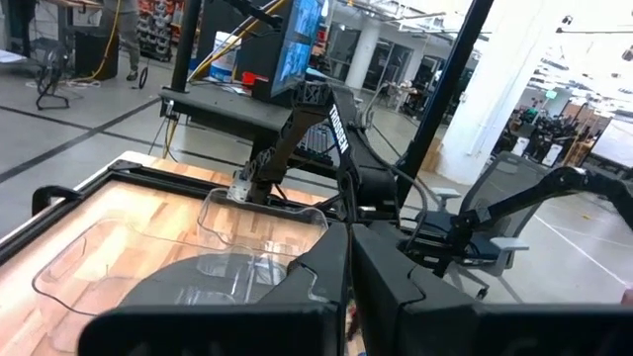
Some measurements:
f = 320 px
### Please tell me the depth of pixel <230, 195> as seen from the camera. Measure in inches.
32.7 in

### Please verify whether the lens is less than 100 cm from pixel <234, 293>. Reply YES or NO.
YES

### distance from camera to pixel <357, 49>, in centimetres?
473.8 cm

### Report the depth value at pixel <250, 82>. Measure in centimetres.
157.3 cm

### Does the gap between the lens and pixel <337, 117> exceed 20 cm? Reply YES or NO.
YES

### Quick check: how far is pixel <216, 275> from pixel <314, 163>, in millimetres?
758 mm

